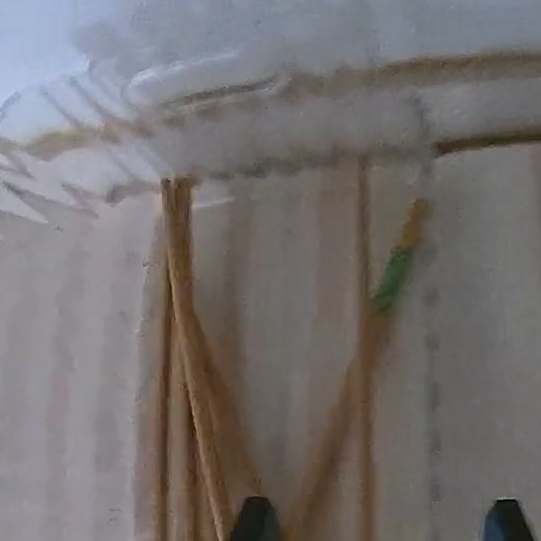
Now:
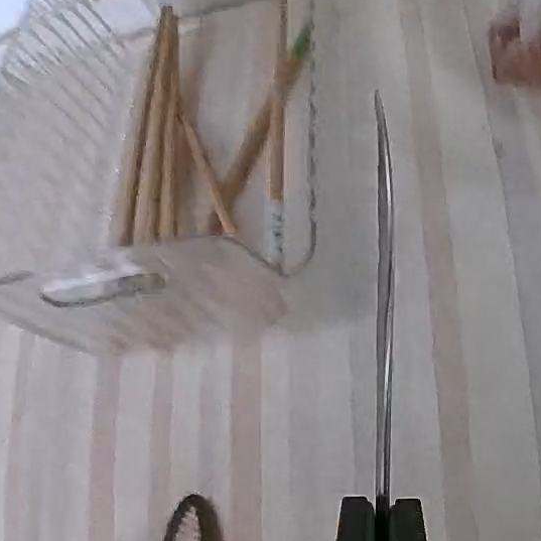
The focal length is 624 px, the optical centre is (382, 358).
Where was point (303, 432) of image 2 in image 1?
out of view
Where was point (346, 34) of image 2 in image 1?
[455, 277]
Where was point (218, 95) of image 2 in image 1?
[266, 352]
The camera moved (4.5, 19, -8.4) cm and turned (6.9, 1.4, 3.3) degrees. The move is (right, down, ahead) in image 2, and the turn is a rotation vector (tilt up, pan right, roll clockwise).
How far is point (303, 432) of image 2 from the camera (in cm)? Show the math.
In image 1: out of view, so can't triangulate
Estimated depth ~ 27.4 cm
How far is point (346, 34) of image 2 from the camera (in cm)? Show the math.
In image 1: (455, 277)
Lens distortion: too large to triangulate
Estimated depth ~ 33.7 cm
